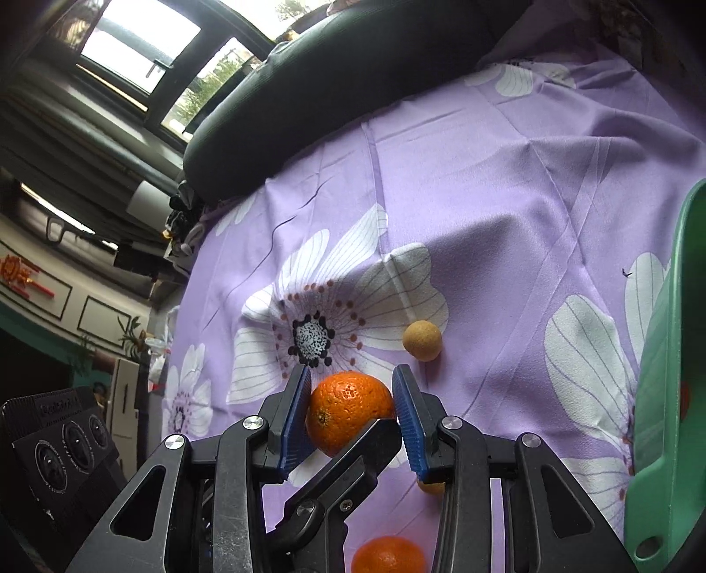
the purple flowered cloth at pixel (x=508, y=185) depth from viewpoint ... 18.2 centimetres.
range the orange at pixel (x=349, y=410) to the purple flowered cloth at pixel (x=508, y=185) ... 20.5 centimetres.
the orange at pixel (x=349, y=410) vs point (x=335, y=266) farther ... Point (x=335, y=266).
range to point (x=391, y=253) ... 19.2 centimetres.
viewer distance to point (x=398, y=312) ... 19.3 centimetres.
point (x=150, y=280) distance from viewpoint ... 188.5 centimetres.
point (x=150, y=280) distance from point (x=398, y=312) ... 247.2 centimetres.
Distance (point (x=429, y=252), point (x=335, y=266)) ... 8.3 centimetres.
